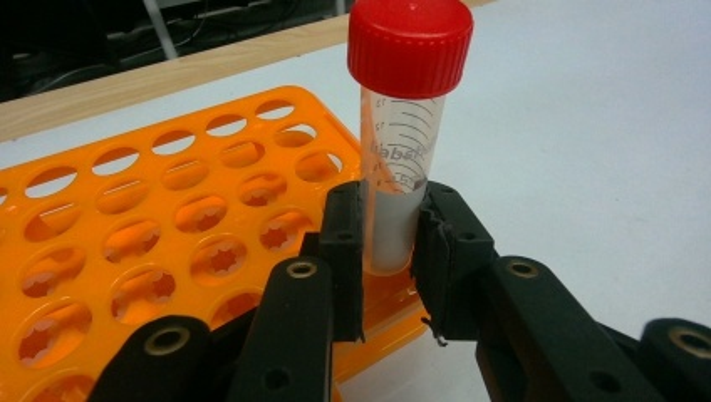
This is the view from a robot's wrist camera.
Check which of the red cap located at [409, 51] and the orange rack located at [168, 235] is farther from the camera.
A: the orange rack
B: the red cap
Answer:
A: the orange rack
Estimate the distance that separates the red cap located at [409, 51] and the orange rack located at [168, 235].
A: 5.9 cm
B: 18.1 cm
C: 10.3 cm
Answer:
C: 10.3 cm
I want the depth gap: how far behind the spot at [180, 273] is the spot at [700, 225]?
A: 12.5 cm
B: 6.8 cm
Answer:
B: 6.8 cm
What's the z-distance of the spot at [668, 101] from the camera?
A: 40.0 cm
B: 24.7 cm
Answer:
B: 24.7 cm
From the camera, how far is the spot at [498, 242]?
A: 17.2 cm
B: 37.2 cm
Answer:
A: 17.2 cm
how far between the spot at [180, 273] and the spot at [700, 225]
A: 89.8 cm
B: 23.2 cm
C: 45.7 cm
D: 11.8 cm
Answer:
B: 23.2 cm
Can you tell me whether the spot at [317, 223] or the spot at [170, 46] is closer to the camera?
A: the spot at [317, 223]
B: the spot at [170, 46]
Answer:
A: the spot at [317, 223]
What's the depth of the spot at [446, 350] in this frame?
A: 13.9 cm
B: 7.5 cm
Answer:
A: 13.9 cm
